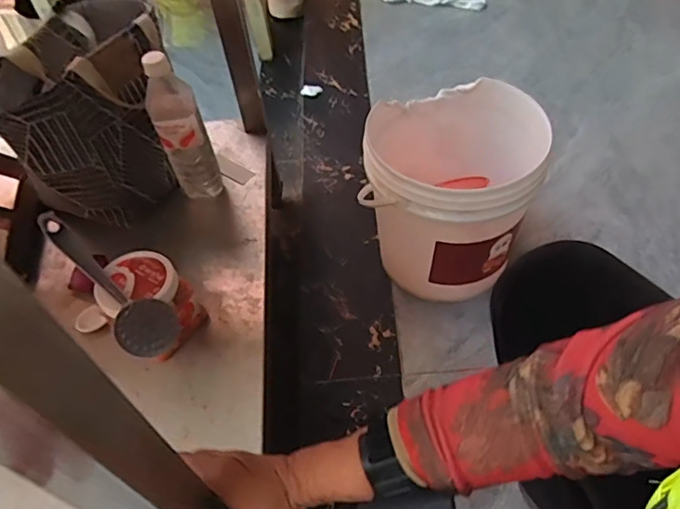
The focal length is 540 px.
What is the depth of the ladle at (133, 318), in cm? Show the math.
Opposite edges: (38, 224), (181, 335)
Real span ≈ 21.2 cm
Apparent span = sqrt((181 - 38)^2 + (335 - 224)^2) = 181 px
Distance from the camera = focal length * real span / apparent span = 540 * 21.2 / 181 = 63.2 cm
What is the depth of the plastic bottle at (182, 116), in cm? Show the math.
Opposite edges: (151, 52), (206, 199)
Real span ≈ 22.7 cm
Apparent span = sqrt((206 - 151)^2 + (199 - 52)^2) = 157 px
Distance from the camera = focal length * real span / apparent span = 540 * 22.7 / 157 = 78.1 cm
